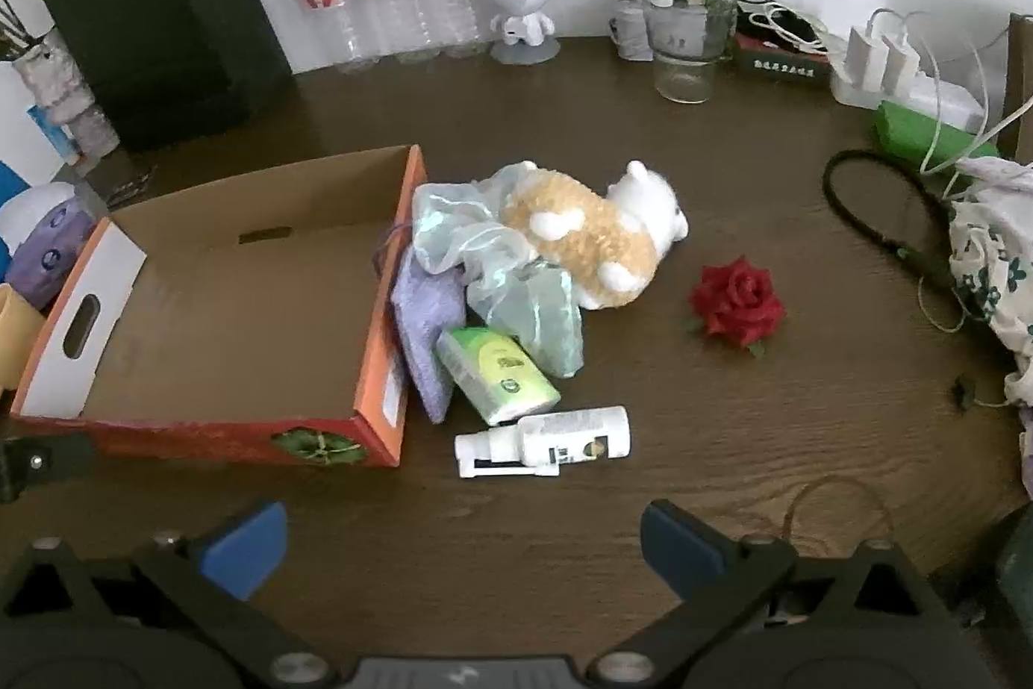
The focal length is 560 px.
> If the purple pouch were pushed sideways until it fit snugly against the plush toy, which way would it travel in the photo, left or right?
Right.
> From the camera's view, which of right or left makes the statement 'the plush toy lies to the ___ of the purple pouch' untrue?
Left.
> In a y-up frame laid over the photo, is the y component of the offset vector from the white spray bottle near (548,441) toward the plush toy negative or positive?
Positive.
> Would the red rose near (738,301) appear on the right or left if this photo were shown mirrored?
Left.
